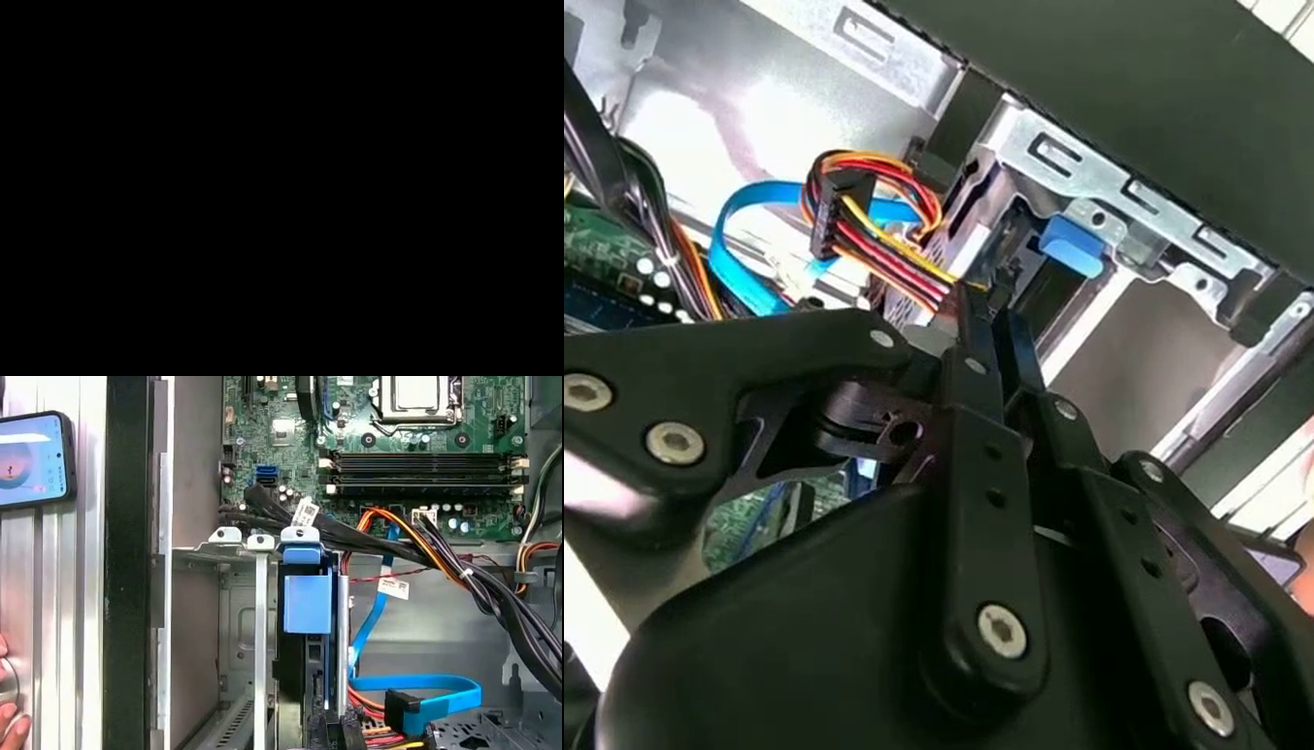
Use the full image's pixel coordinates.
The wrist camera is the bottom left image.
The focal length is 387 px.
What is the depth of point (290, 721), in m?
0.177
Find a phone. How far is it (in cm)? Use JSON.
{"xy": [34, 460], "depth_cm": 33.0}
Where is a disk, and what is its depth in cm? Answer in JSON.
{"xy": [308, 623], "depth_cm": 17.2}
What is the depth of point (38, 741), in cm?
34.4
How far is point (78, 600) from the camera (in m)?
0.342
